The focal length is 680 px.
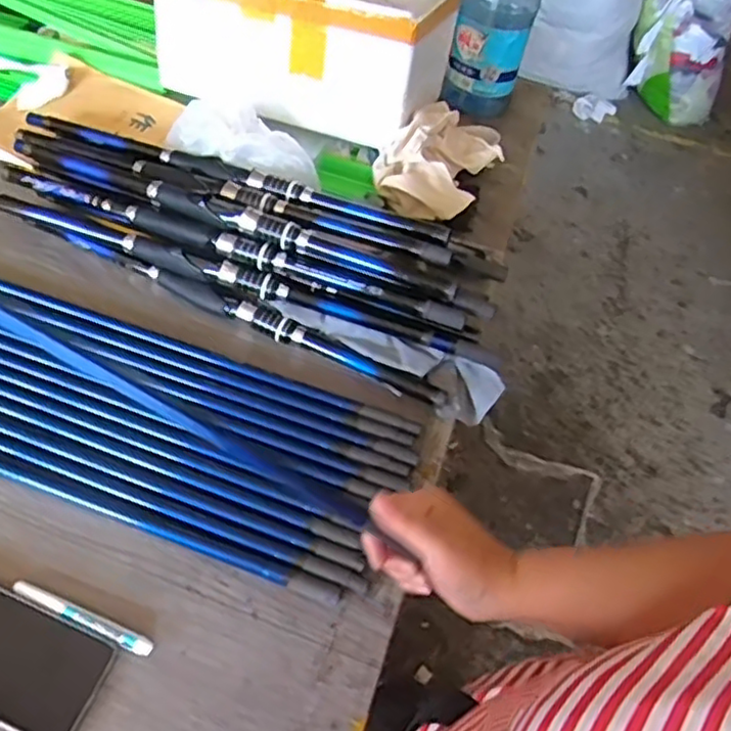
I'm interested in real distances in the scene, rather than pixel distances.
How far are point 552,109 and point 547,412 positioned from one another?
136.5 centimetres

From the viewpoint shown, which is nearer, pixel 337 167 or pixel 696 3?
pixel 337 167

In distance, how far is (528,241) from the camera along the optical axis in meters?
1.996

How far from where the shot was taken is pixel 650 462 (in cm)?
162.3

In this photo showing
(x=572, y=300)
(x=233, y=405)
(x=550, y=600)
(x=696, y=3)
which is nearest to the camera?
(x=550, y=600)

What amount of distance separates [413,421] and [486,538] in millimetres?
214

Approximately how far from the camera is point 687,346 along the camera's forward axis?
183.9 cm

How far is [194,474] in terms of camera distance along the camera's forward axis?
2.029 feet

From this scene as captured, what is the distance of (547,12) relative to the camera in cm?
221.3

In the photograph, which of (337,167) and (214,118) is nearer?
(214,118)

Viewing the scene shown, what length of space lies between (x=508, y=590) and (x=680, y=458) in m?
1.345

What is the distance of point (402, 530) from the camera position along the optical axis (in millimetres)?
447

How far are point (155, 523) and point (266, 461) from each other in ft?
0.352

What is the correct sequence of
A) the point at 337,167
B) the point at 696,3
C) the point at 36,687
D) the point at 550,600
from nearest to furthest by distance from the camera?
the point at 550,600
the point at 36,687
the point at 337,167
the point at 696,3

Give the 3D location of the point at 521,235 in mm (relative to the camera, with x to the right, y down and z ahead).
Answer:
(463, -388, 2007)

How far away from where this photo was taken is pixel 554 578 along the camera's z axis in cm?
45.5

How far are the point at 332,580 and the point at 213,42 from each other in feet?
2.040

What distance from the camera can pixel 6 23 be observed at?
916mm

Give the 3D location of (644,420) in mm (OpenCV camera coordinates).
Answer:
(673, 128, 1689)

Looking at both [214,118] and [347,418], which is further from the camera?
[214,118]

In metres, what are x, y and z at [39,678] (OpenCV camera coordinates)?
(-0.240, 0.228, 0.519)

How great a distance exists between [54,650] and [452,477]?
1077 millimetres

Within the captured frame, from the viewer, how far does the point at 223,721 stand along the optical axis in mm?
529
